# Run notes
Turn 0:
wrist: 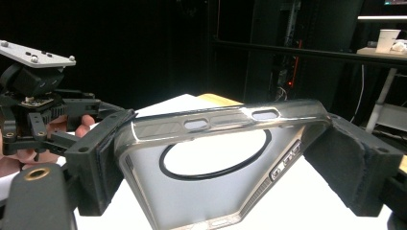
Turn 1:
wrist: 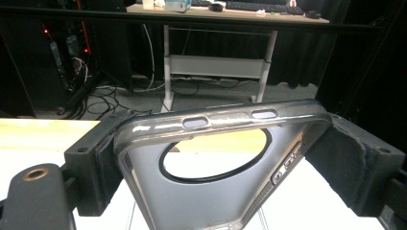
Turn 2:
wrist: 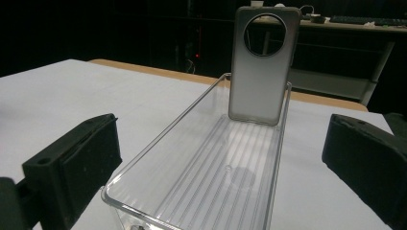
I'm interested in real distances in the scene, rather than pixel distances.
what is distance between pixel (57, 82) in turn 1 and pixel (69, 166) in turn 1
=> 157.7 centimetres
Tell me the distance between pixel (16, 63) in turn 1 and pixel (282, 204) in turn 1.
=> 148.6 centimetres
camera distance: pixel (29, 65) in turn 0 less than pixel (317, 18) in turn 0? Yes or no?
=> Yes
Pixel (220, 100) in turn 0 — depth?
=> 66.6 centimetres
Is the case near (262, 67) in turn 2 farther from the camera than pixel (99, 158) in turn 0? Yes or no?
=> Yes
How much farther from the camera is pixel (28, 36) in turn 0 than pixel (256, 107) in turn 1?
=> 71.5 centimetres
